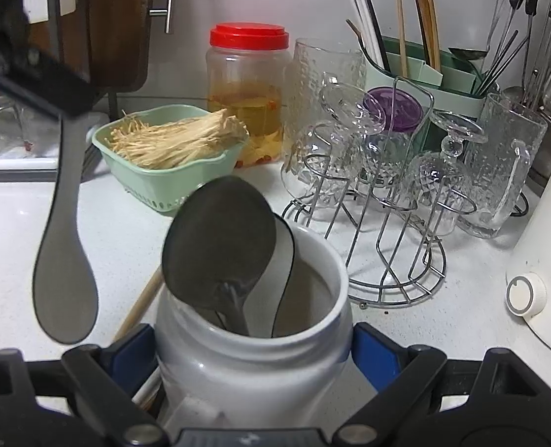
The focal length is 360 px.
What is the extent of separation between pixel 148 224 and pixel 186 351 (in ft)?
0.845

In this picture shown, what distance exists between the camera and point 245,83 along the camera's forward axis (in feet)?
1.271

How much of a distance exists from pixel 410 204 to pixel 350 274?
0.329ft

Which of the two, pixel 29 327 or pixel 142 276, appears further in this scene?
pixel 142 276

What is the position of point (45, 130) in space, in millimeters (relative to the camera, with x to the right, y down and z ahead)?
(-284, -121, 382)

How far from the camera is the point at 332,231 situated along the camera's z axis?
0.360m

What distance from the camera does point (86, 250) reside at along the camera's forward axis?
11.75 inches

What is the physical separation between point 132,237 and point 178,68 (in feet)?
0.903

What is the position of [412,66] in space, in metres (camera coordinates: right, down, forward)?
(0.169, -0.193, 0.397)

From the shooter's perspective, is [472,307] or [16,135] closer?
[472,307]

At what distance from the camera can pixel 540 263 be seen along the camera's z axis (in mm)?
270

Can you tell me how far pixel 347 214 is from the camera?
38.1cm

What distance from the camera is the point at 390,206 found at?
0.361 metres

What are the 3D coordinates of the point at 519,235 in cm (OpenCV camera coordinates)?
(32.5, 1.1, 40.7)

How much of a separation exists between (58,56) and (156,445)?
36.3cm

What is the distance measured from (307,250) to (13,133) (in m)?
0.454

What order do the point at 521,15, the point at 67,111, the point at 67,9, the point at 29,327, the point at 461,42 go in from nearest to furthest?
the point at 67,111, the point at 29,327, the point at 67,9, the point at 521,15, the point at 461,42

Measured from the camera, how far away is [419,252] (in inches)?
13.21

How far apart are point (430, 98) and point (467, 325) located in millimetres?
243

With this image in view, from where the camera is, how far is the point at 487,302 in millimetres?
307

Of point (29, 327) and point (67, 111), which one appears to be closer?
point (67, 111)

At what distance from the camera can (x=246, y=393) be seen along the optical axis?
0.096 m

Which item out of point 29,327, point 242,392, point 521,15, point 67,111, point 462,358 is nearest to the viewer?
point 242,392
